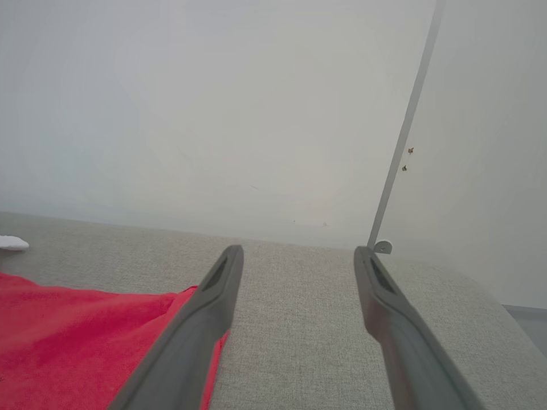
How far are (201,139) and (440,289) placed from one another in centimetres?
45.2

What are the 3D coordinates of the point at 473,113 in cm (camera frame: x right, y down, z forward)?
(36.7, -16.9, 48.6)

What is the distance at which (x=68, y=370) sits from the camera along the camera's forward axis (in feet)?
0.708

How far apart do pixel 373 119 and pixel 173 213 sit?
1.424ft

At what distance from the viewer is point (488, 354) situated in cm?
26.4

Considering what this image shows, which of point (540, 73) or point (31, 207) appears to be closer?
point (540, 73)

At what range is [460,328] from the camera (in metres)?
0.291

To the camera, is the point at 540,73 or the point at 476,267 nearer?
the point at 540,73

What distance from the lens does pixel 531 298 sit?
2.214ft

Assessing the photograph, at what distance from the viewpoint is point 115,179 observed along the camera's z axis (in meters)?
0.571

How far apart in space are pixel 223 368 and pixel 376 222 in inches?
18.06

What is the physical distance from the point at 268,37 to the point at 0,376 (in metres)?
0.489

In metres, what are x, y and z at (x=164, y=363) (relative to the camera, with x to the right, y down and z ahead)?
(-0.024, 0.034, 0.062)

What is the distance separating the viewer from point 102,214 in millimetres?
605

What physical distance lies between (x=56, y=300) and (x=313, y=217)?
1.409 feet

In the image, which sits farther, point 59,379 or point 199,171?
point 199,171

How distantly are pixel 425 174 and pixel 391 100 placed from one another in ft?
0.583

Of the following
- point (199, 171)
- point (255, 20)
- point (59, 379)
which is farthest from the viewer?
point (199, 171)

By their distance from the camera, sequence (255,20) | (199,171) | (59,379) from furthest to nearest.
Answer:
1. (199,171)
2. (255,20)
3. (59,379)

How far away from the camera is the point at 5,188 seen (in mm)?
593

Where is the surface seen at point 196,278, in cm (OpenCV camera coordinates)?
(-8.5, 8.2, 32.1)

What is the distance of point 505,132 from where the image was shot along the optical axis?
49.8 centimetres

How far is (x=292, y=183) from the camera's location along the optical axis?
55.3 cm
